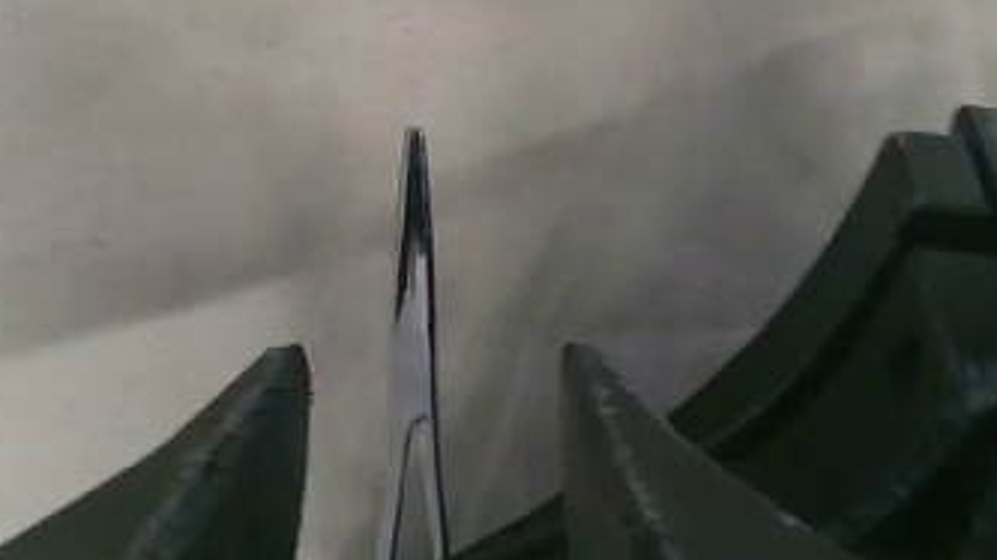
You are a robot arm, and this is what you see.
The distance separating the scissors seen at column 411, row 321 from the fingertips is 3.3 cm.
